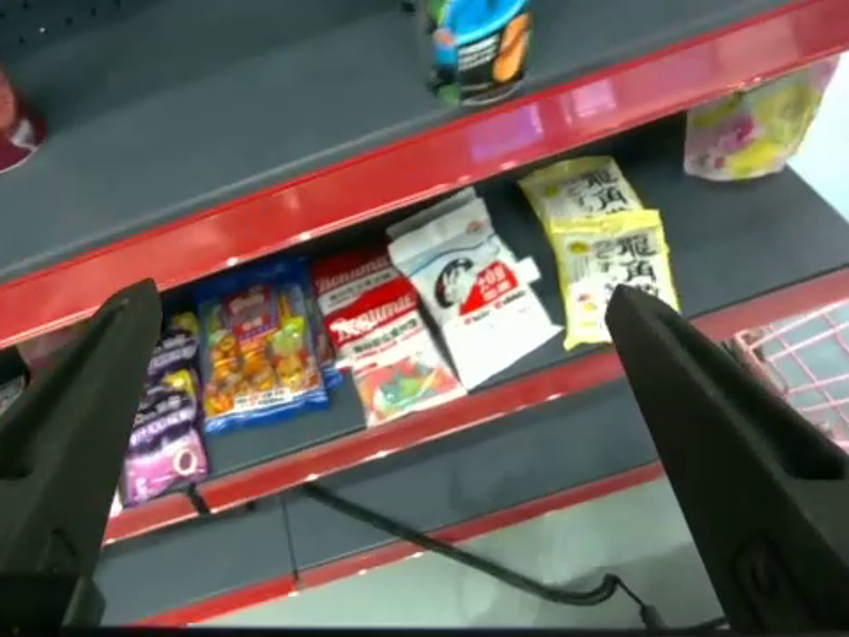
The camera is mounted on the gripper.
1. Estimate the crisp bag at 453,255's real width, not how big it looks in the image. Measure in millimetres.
about 124 millimetres
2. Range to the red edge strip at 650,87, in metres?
about 0.361 metres
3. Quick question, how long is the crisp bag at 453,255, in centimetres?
about 20.7 centimetres
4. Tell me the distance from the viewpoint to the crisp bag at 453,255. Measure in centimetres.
about 74.6 centimetres
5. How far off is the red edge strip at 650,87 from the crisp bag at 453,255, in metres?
about 0.392 metres
